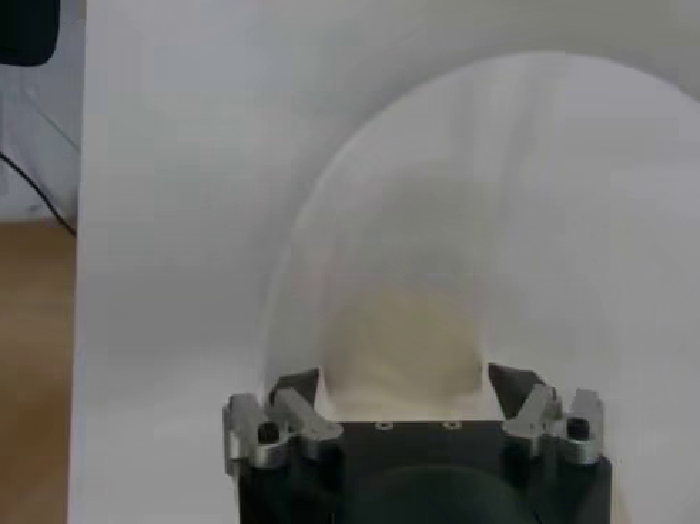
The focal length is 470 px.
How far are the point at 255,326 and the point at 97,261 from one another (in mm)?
82

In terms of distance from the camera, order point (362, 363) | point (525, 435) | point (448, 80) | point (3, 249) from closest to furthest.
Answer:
point (525, 435) < point (448, 80) < point (362, 363) < point (3, 249)

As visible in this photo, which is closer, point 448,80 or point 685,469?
point 448,80

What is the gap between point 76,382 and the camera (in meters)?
0.239

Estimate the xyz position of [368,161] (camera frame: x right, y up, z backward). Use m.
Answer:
(0.010, 0.049, -0.232)

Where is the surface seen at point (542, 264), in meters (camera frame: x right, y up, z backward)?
(0.109, -0.001, -0.259)

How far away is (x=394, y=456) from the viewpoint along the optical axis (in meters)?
0.146

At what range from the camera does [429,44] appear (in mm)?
256

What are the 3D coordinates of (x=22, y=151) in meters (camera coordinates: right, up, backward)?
(-0.485, 0.164, -0.740)

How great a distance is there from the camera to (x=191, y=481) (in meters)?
0.245

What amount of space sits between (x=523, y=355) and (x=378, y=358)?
0.273 ft

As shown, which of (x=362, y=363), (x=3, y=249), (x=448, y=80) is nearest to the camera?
(x=448, y=80)

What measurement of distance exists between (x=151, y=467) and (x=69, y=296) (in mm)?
852

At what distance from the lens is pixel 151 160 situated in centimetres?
24.3

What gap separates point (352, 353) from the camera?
0.793 ft

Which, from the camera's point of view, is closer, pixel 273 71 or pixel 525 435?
pixel 525 435

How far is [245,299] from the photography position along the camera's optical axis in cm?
24.7

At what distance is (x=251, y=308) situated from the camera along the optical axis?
0.248m

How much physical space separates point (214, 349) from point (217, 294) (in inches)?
1.12

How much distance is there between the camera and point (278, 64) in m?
0.248

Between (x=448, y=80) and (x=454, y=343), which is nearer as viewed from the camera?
(x=448, y=80)
